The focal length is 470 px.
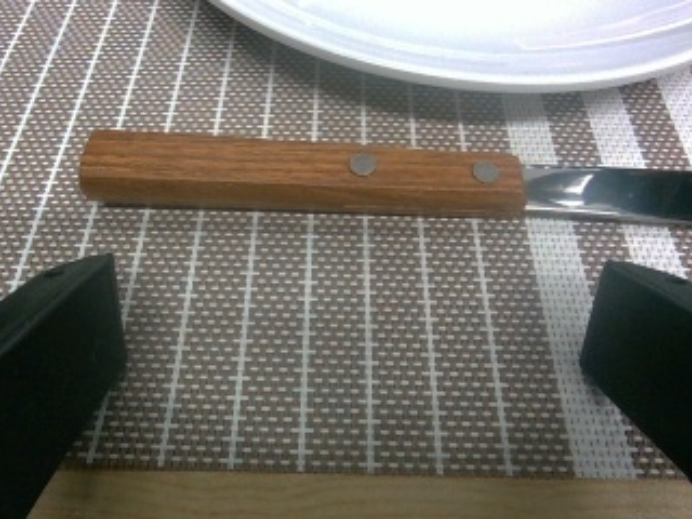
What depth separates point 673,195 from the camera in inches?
4.65

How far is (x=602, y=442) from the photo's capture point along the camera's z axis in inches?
3.66

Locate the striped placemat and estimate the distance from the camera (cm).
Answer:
[305,357], 9.6 cm

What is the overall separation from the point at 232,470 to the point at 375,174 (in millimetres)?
67

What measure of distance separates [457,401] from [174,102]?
0.103 meters

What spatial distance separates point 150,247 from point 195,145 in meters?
0.025

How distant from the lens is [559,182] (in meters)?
0.117

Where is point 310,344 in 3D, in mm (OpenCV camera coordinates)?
(-8, 18, 97)

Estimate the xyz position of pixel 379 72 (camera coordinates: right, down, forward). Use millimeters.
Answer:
(8, -44, 111)

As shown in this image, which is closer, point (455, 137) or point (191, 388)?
point (191, 388)

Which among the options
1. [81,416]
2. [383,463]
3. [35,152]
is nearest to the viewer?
[81,416]

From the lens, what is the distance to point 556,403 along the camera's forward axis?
96mm

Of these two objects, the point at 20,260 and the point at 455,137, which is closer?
the point at 20,260

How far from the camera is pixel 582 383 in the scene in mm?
98

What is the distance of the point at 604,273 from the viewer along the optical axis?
0.274ft

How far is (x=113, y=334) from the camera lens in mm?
77

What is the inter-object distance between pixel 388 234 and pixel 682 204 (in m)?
0.071

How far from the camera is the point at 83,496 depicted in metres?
0.081
